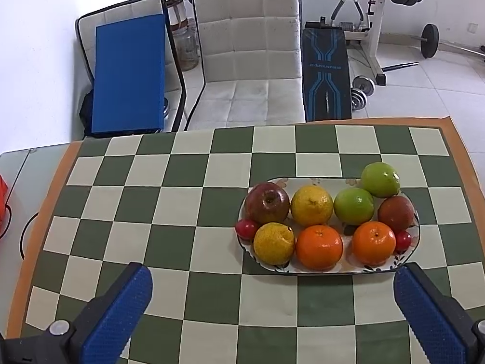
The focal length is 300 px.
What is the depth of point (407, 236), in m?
0.392
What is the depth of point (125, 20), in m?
0.914
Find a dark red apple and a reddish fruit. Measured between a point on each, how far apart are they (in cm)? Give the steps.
Dark red apple: pixel (267, 203), depth ≈ 40.1 cm
Reddish fruit: pixel (245, 228), depth ≈ 40.1 cm
Offset across the image ≈ 4.5 cm
Depth offset = 40.1 − 40.1 = 0.0 cm
Straight-line distance = √(offset across the image² + depth offset²) = √(4.5² + 0.0²) = 4.5 cm
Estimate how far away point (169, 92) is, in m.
1.146
